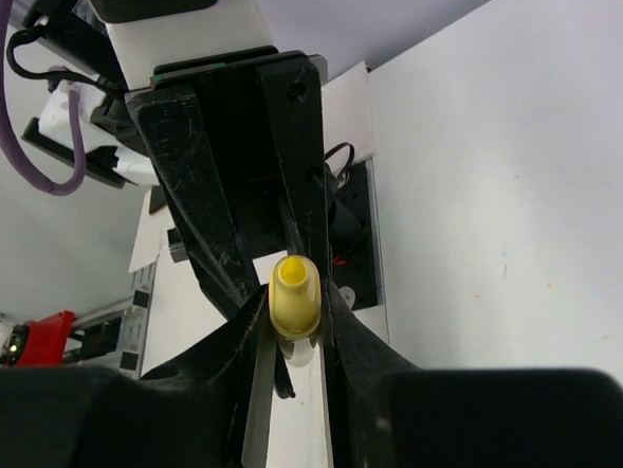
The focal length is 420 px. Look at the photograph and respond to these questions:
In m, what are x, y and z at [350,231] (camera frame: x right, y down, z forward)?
(0.045, -0.003, 0.478)

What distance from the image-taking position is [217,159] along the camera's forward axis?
6.31 inches

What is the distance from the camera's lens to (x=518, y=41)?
0.468 metres

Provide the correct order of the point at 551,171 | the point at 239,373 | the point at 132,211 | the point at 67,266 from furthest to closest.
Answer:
the point at 67,266
the point at 132,211
the point at 551,171
the point at 239,373

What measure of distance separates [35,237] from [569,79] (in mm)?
1183

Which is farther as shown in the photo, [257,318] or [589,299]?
[589,299]

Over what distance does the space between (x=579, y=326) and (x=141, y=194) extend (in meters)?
0.917

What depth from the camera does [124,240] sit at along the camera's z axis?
44.41 inches

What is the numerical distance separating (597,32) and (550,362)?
0.330 metres

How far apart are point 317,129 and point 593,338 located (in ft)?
0.981

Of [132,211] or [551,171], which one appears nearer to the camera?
[551,171]

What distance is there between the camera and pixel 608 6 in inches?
16.38

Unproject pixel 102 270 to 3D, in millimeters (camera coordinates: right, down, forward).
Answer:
(-618, 108, 1230)

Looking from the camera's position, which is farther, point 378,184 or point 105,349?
point 105,349

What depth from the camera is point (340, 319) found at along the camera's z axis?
10.5cm

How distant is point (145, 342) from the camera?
72.9 centimetres

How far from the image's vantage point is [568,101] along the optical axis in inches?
15.98

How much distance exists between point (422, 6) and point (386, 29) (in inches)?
2.18

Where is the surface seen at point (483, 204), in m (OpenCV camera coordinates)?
(0.176, -0.030, 0.424)

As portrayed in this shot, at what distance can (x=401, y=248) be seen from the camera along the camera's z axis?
0.469 metres

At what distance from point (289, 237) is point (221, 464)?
12.1cm

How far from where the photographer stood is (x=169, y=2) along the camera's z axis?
138mm

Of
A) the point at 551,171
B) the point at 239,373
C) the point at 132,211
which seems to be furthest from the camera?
the point at 132,211
